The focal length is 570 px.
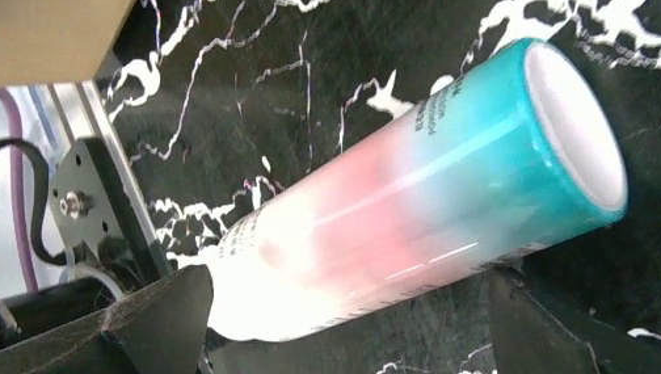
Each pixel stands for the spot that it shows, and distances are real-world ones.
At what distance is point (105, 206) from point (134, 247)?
27 millimetres

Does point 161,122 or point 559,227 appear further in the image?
point 161,122

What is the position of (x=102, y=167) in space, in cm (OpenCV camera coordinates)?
(-11.7, -1.0, 30.4)

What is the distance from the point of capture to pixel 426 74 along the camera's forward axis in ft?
0.56

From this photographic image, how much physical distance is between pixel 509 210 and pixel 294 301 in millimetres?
69

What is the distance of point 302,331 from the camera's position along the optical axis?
0.561 ft

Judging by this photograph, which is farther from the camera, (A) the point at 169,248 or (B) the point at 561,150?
(A) the point at 169,248

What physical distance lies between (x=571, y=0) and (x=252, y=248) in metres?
0.11

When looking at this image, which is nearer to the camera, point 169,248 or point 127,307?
point 127,307

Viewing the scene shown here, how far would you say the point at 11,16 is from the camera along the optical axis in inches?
8.67

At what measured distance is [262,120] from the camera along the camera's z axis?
0.22 metres

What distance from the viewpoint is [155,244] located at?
28.9 cm

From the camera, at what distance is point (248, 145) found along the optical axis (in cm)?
22.9

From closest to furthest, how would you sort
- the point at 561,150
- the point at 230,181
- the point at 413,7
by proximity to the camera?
1. the point at 561,150
2. the point at 413,7
3. the point at 230,181

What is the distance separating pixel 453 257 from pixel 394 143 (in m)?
0.03

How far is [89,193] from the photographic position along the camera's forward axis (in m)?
0.31

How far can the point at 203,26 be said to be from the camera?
9.32 inches

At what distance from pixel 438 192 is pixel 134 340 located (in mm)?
67

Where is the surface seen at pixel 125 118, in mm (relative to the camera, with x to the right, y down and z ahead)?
(-100, -33, 288)

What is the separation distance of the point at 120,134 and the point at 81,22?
66 millimetres

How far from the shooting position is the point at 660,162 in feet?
0.42

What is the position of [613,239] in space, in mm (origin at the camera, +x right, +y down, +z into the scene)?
(72, 13, 139)

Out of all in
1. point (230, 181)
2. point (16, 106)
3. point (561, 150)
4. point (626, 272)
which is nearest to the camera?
point (561, 150)
